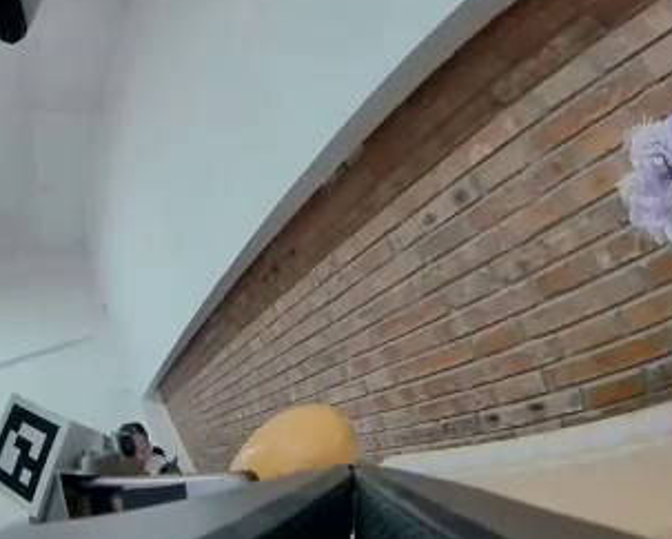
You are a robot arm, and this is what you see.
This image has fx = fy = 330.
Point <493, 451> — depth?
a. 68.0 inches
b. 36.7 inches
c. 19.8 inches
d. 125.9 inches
c
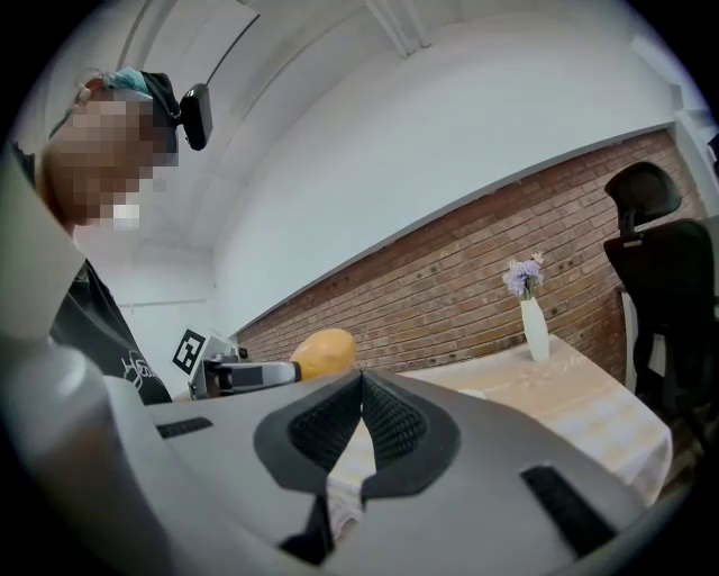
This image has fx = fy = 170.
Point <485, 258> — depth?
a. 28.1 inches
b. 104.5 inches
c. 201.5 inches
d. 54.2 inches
a
